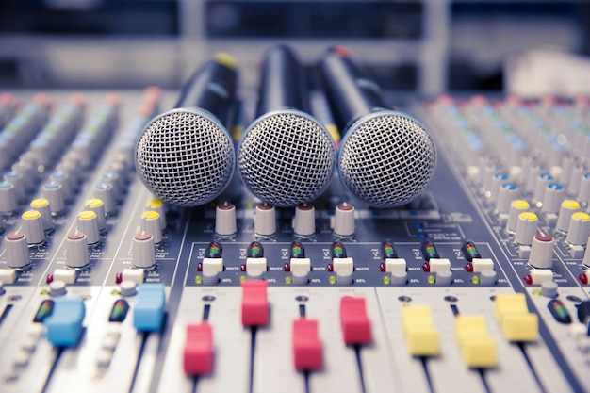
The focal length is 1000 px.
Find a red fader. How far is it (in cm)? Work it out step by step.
Location: (198, 350)
Endpoints: (197, 374), (200, 323)
Span in the image = √((200 − 197)² + (374 − 323)²) = 51 px
Physical span ≈ 2.2 cm
Depth = focal length × physical span ÷ span in the image = 1000 × 2.2 ÷ 51 = 43.1 cm
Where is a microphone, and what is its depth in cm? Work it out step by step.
Location: (286, 138)
Endpoints: (280, 45), (289, 205)
Span in the image = √((289 − 280)² + (205 − 45)²) = 160 px
Physical span ≈ 8.5 cm
Depth = focal length × physical span ÷ span in the image = 1000 × 8.5 ÷ 160 = 53.1 cm
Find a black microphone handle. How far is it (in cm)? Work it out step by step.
Location: (349, 90)
Endpoints: (327, 52), (364, 115)
Span in the image = √((364 − 327)² + (115 − 52)²) = 73 px
Physical span ≈ 4.5 cm
Depth = focal length × physical span ÷ span in the image = 1000 × 4.5 ÷ 73 = 61.6 cm
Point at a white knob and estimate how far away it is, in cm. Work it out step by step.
Location: (76, 250)
Endpoints: (75, 232), (78, 267)
Span in the image = √((78 − 75)² + (267 − 232)²) = 35 px
Physical span ≈ 1.7 cm
Depth = focal length × physical span ÷ span in the image = 1000 × 1.7 ÷ 35 = 48.6 cm
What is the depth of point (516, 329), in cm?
44.5
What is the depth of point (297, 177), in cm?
52.5
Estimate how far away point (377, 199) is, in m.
0.538
